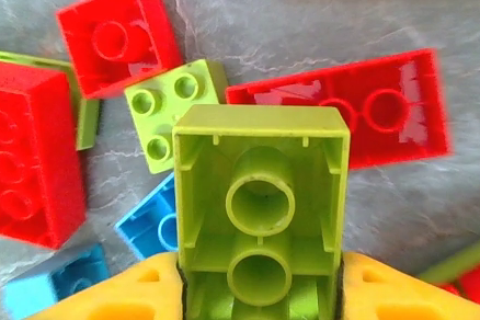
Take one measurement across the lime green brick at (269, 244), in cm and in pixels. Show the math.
True size: about 3.1 cm
Opposite edges: (180, 244), (341, 244)
Size in pixels = 341 - 180 = 161 px
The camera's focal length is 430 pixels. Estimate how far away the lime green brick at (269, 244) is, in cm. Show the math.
Distance from the camera = focal length * true size / size in pixels = 430 * 3.1 / 161 = 8.3 cm
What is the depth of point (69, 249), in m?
0.173
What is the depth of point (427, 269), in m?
0.149
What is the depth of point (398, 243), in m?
0.151
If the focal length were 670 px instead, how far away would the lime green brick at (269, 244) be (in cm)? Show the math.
Distance from the camera = focal length * true size / size in pixels = 670 * 3.1 / 161 = 12.9 cm
